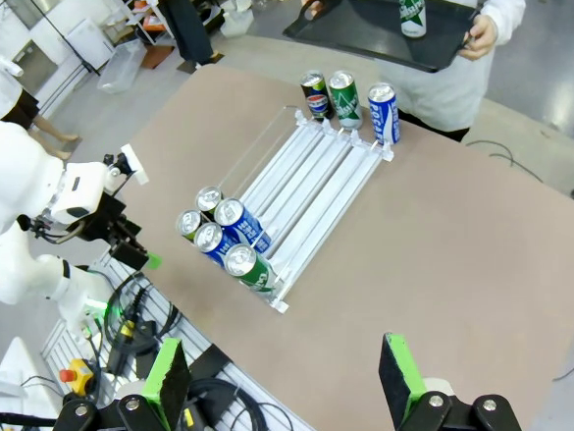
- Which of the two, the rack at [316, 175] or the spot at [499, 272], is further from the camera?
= rack at [316, 175]
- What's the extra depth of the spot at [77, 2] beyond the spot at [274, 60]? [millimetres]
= 633
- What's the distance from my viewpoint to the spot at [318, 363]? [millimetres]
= 559
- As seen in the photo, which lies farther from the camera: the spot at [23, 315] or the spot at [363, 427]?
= spot at [23, 315]
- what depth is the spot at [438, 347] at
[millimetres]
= 509
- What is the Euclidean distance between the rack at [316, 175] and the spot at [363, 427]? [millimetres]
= 483
